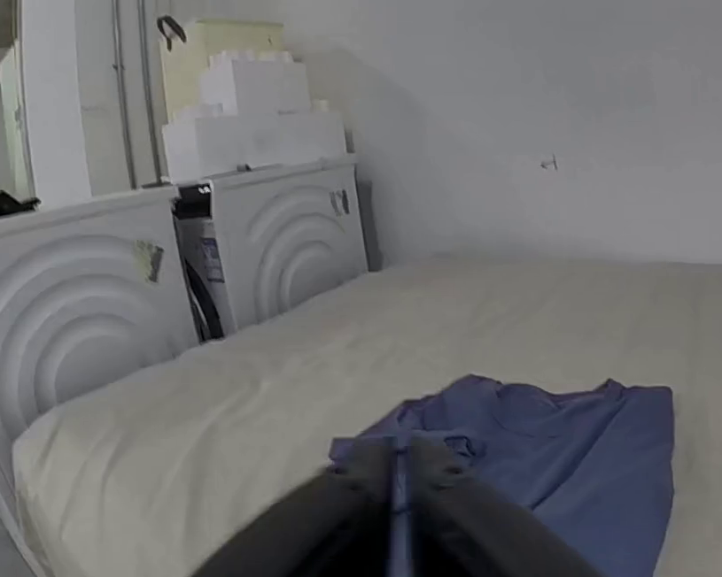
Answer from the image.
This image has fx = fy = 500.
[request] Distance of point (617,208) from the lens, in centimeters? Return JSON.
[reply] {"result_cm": 119.4}
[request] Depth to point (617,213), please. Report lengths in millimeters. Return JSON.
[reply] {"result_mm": 1201}
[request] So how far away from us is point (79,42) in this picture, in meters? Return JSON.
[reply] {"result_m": 1.570}
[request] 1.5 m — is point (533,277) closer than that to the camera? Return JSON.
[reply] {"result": true}
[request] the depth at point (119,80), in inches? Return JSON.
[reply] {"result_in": 68.1}
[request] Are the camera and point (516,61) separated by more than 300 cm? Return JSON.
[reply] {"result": false}
